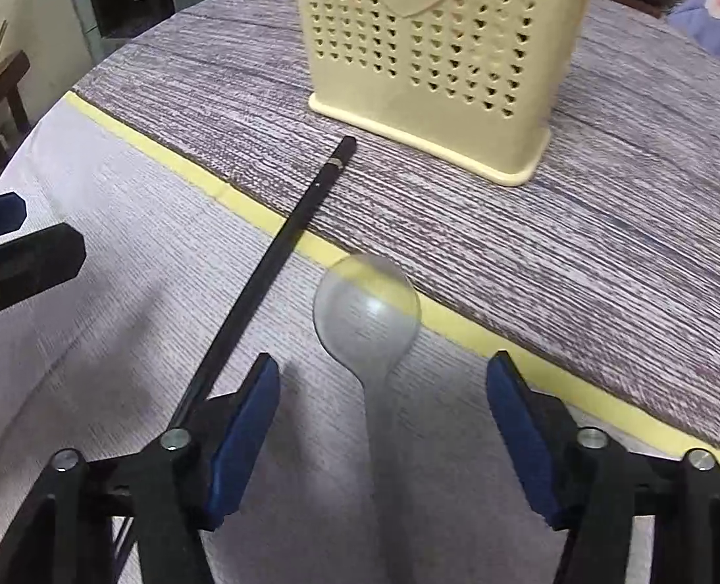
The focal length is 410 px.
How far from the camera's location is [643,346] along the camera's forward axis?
130 mm

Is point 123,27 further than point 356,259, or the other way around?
point 123,27

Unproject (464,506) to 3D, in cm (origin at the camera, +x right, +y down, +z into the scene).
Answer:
(3.1, 6.6, 10.8)

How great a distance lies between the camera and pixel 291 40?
274 mm

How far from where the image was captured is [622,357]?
0.13m

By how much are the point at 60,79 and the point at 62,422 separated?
43.06 inches

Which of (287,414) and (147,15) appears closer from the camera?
(287,414)

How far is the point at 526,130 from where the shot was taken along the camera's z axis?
0.15 meters

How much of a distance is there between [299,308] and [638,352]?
0.13 metres

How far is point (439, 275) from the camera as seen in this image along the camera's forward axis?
0.503 ft

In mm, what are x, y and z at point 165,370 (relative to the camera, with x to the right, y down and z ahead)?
(-72, 30, 136)

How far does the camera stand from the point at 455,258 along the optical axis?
157 mm

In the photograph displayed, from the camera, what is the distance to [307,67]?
9.67 inches

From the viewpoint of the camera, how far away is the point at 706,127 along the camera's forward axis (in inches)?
8.13

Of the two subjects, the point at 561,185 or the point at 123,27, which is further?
the point at 123,27

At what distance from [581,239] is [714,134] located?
20.1cm

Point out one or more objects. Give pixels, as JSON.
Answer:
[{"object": "clear spoon", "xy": [376, 351]}]
